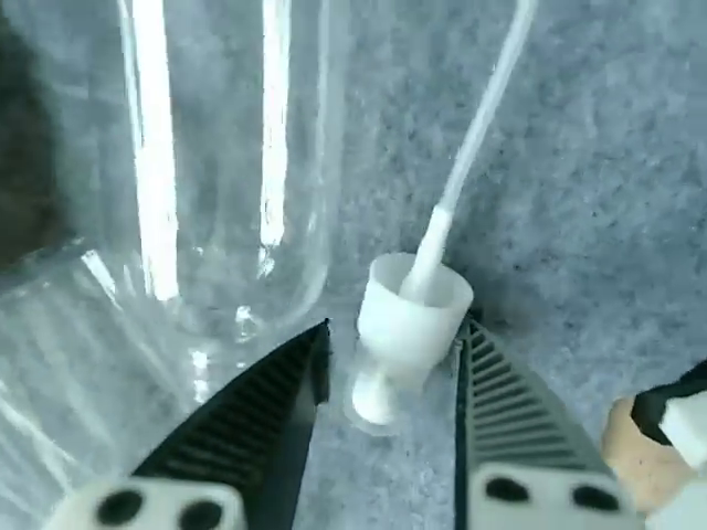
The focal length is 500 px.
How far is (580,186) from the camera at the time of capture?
11.0 centimetres

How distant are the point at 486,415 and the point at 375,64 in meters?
0.073

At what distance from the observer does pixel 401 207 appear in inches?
4.52

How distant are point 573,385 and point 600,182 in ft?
0.178

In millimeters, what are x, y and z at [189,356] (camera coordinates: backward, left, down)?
(-137, 45, 25)

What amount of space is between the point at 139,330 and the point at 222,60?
0.244 feet

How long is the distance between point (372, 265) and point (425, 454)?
0.063 metres

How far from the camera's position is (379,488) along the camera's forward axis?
0.497 feet

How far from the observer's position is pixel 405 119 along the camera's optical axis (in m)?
0.107

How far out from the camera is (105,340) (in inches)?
5.42

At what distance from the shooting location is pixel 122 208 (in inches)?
4.76

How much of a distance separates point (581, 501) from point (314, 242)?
0.246 ft

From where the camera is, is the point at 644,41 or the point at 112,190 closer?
the point at 644,41

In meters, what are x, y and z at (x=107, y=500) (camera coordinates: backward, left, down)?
(-0.075, 0.037, 0.035)

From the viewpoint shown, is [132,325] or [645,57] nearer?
[645,57]

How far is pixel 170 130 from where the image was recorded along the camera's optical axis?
11.2cm

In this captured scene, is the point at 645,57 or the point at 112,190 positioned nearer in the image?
the point at 645,57

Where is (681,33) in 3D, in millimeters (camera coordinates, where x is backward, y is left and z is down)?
(-96, -64, -45)

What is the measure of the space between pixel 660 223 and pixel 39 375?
0.168 meters

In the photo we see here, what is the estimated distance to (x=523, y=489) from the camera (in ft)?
0.246

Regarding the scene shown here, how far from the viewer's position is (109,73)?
108 millimetres
